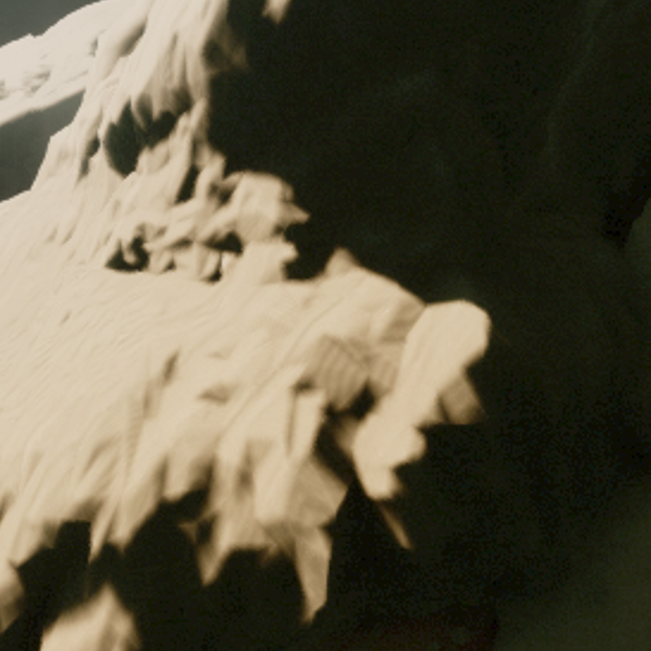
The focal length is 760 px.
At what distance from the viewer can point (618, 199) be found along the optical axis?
58.9 feet

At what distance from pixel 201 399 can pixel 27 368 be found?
4.93 metres

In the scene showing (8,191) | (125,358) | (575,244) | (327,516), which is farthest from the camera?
(8,191)

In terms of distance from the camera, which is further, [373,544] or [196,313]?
[196,313]

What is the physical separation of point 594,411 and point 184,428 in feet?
19.0

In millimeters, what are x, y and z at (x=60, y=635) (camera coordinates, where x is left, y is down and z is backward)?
(3781, 4212, -11348)

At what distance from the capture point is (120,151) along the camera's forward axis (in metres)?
16.9

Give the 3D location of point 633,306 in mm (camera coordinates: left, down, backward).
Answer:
(-5085, -487, -14071)

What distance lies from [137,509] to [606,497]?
23.1 feet

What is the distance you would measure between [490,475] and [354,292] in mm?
2991

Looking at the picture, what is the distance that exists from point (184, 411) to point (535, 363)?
4798mm

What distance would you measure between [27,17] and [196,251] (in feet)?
229

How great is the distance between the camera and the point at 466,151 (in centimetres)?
1229

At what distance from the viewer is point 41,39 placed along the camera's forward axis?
5939 cm

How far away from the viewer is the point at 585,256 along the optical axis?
14.2 meters

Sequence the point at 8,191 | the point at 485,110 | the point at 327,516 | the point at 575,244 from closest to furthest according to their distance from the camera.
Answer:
the point at 327,516, the point at 485,110, the point at 575,244, the point at 8,191

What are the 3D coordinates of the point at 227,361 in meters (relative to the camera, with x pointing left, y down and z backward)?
(1.51, 0.47, -11.63)

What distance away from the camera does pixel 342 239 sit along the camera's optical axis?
1200cm

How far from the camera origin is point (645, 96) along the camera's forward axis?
59.7ft

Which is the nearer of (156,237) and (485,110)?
(485,110)

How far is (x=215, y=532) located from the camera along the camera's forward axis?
1058 centimetres

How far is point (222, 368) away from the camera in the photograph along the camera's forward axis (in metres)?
11.6
